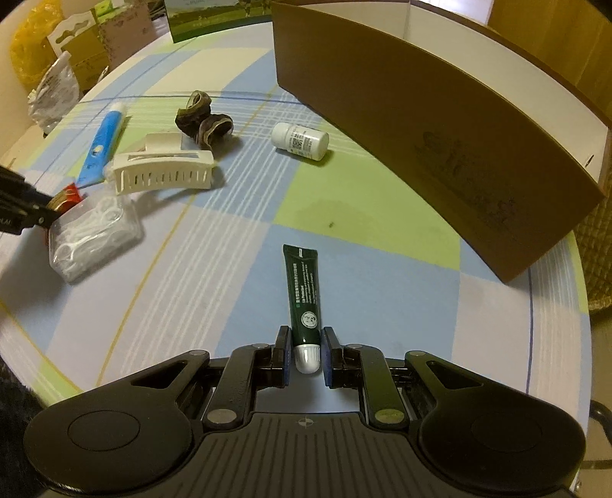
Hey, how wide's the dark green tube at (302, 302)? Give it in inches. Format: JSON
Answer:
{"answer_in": 0.7}
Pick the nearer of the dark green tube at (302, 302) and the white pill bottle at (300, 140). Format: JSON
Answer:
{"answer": "dark green tube"}
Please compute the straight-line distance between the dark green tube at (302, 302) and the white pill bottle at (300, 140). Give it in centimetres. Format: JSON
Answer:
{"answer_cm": 14.6}
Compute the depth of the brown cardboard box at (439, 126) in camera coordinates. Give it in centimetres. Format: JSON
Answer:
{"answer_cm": 16.3}
